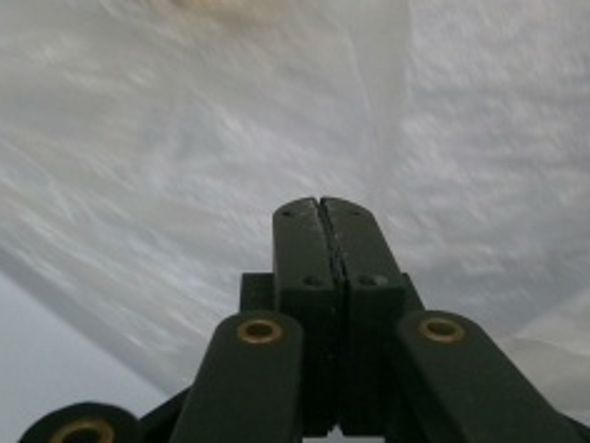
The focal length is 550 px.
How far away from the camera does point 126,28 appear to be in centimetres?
18.6

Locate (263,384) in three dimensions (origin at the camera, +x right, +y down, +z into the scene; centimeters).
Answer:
(-0.4, 1.9, 6.4)

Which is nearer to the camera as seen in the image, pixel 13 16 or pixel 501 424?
pixel 501 424

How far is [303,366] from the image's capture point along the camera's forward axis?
3.06 inches

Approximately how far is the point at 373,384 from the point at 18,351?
0.343 feet

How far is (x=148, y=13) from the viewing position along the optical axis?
0.186 meters

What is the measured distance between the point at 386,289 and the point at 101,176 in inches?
4.57

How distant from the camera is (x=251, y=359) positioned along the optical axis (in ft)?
0.225

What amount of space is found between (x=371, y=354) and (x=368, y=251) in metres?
0.017

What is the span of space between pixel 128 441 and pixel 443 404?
0.034m

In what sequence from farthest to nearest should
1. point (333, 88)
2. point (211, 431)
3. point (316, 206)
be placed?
point (333, 88)
point (316, 206)
point (211, 431)

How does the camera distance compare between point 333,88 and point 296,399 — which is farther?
point 333,88

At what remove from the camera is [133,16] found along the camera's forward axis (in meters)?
0.187

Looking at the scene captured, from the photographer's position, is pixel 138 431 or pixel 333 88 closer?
pixel 138 431

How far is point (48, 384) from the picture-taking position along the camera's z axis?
0.449ft

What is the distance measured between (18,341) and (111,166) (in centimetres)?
5.8

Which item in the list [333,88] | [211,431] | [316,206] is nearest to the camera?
[211,431]

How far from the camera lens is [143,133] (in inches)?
6.79

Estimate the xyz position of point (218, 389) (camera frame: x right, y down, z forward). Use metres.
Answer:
(-0.009, 0.020, 0.063)

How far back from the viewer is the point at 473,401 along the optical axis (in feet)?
0.199

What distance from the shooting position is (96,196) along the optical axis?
16.3 cm

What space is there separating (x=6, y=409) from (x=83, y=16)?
0.431 feet

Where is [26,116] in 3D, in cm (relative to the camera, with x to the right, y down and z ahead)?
(-8.9, -3.5, 17.8)
